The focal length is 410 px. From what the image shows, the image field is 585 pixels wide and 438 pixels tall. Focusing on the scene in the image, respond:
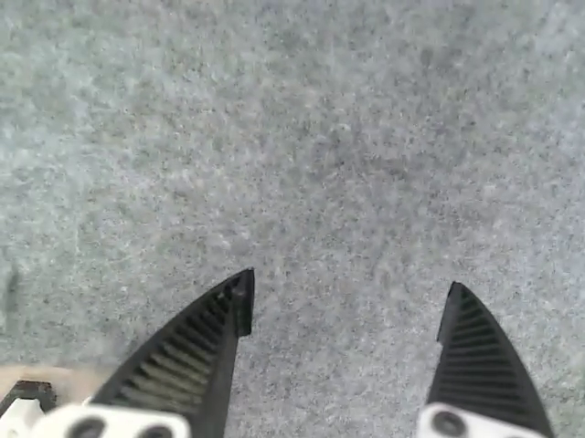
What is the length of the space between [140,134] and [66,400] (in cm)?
12.8

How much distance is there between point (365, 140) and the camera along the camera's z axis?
0.199m

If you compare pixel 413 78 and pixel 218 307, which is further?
pixel 413 78

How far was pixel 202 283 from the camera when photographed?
0.196m

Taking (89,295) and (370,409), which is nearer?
(89,295)

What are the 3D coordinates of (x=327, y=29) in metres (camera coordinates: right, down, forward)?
(0.012, -0.086, 0.187)

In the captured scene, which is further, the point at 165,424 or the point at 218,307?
the point at 218,307

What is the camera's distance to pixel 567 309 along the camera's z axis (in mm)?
240

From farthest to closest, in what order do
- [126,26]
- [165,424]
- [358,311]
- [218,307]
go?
[358,311] > [126,26] > [218,307] > [165,424]

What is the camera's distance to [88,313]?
0.618 feet

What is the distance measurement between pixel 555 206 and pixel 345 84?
134mm

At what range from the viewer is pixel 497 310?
23.2 cm

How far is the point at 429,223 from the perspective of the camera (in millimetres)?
213

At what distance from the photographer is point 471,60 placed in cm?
20.2

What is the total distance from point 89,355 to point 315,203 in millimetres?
127

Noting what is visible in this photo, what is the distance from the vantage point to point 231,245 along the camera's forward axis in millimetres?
195

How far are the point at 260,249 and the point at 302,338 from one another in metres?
0.052

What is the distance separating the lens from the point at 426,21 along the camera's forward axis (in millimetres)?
195

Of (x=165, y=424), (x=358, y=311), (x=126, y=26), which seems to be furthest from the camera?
(x=358, y=311)

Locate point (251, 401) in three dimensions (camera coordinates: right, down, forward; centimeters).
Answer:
(-2.5, 9.3, 21.1)

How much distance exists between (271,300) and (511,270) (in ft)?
0.437

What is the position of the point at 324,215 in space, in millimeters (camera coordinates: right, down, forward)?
(12, -2, 202)

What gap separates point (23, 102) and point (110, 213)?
56mm
